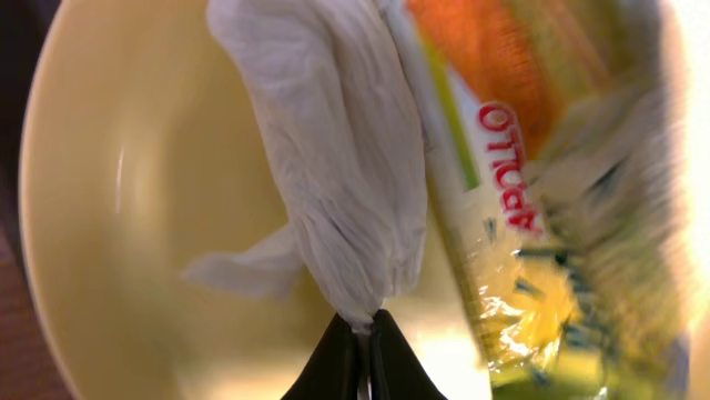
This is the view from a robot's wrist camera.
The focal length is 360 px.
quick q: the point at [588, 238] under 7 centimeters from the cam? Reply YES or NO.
NO
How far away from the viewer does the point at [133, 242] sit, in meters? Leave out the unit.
0.085
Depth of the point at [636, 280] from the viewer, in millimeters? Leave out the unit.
99
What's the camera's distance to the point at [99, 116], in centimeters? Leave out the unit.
7.5
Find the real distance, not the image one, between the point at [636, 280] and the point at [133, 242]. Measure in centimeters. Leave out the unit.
13.2
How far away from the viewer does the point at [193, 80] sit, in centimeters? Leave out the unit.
8.3
